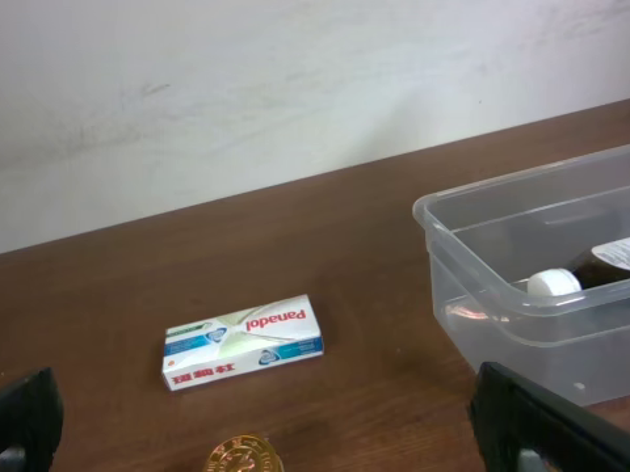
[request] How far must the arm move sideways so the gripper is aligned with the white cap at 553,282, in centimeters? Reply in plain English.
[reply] The side offset from the fingertips to the white cap at 553,282 works out to 19.1 centimeters to the right.
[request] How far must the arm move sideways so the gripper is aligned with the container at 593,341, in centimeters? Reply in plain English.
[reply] The side offset from the fingertips to the container at 593,341 works out to 16.9 centimeters to the right.
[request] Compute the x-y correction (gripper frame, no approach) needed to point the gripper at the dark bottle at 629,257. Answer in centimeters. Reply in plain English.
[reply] The alignment correction needed for the dark bottle at 629,257 in gripper coordinates is 25.6 centimeters to the right and 7.3 centimeters down.
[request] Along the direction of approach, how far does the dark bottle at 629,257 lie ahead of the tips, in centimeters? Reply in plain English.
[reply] Along the gripper's pointing direction, the dark bottle at 629,257 lies ahead of the fingertips by 19.4 centimeters.
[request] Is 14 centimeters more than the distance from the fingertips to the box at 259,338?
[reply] No.
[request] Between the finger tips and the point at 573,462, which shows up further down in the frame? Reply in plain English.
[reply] The point at 573,462 is further down in the frame.
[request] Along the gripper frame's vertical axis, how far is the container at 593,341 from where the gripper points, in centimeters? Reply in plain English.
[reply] In the gripper's own frame, the vertical correction needed to align with the container at 593,341 is 7.3 centimeters down.
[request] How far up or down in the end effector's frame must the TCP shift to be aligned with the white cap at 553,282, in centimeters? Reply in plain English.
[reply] For the arm to point straight at the white cap at 553,282, its up/down shift in the tool frame is 8.1 centimeters down.
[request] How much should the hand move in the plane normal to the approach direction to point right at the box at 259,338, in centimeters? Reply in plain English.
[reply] To center the box at 259,338 on the tool axis, the gripper moves 0.9 centimeters to the left and 14.1 centimeters down.
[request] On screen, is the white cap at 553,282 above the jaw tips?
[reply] Yes.
